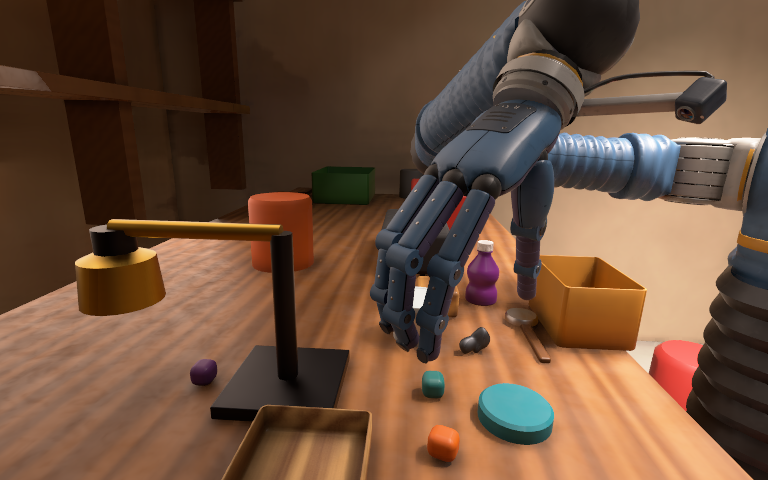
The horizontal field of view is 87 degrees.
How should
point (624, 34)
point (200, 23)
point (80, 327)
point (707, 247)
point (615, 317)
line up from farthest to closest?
point (707, 247)
point (200, 23)
point (80, 327)
point (615, 317)
point (624, 34)

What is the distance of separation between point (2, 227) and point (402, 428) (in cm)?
168.5

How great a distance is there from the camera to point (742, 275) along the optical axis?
0.749 meters

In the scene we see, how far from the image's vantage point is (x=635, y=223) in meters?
2.361

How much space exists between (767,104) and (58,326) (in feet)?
10.241

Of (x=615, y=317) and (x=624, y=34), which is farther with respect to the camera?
(x=615, y=317)

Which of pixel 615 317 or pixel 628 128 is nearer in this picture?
pixel 615 317

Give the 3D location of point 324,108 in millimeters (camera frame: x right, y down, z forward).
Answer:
(-339, -750, 2303)

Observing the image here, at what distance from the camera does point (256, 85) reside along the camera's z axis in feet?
7.524

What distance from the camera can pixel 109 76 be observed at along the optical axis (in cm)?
125.0

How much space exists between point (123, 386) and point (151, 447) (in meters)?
0.147

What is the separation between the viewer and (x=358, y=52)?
7.268 feet

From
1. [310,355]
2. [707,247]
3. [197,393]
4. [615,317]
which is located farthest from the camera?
[707,247]

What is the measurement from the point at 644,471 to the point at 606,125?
2.220 m

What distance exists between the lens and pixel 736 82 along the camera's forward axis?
2.138 metres

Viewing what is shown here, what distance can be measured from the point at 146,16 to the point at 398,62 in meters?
1.369

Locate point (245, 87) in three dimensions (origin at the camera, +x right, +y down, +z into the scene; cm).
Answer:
(-78.9, -86.9, 230.0)

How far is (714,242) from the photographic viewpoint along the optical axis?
92.93 inches

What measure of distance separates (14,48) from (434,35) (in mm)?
1801

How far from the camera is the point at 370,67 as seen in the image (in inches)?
87.85

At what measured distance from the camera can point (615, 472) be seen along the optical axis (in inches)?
16.89

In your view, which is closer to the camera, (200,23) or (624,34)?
(624,34)

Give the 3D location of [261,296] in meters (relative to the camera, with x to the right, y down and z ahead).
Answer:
(-0.262, 0.121, 0.864)
